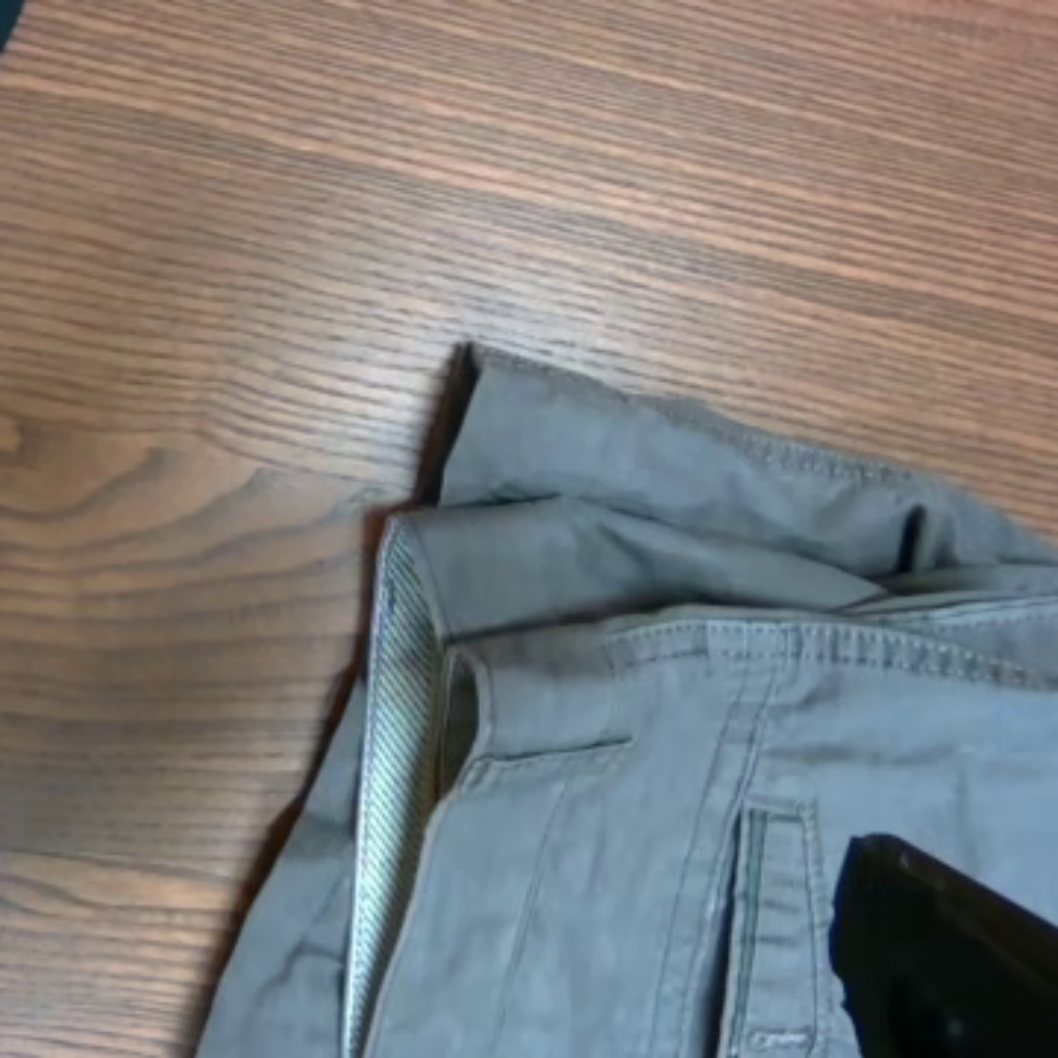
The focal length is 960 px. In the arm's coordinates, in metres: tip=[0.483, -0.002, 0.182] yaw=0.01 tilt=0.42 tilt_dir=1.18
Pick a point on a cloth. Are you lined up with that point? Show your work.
Cloth: pixel (733, 656)
Where the gripper would land: (305, 602)
Gap right in the picture ≈ 0.115 m
Gap up in the picture ≈ -0.011 m
Picture right, in the arm's axes = (cos(yaw), sin(yaw)) = (cos(0.01), sin(0.01)) = (1.000, 0.010)
Picture up, in the arm's axes = (-sin(yaw), cos(yaw)) = (-0.010, 1.000)
Move = gap right × picture right + gap up × picture up = 0.115 × (1.000, 0.010) + (-0.011) × (-0.010, 1.000) = (0.115, -0.010) m
Goal = tip + move = (0.483, -0.002) + (0.115, -0.010) = (0.598, -0.012) m
Length of the move = √(0.115² + (-0.010)²) = 0.115 m
Lined up (within 0.02 m)? 0.115 ≥ 0.02, so no
